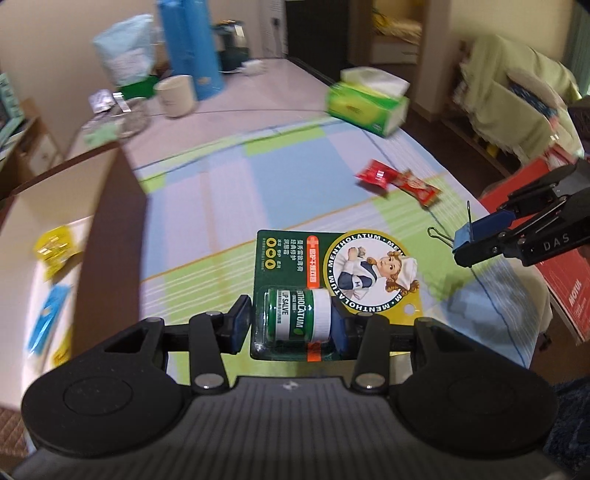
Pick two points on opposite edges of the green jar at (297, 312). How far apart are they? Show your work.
Physical span ≈ 2.8 cm
Opposite edges: (296, 341), (298, 288)
Span in the image = √((298 - 296)² + (341 - 288)²) = 53 px
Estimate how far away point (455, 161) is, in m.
1.611
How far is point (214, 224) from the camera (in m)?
0.365
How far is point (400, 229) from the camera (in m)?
0.347
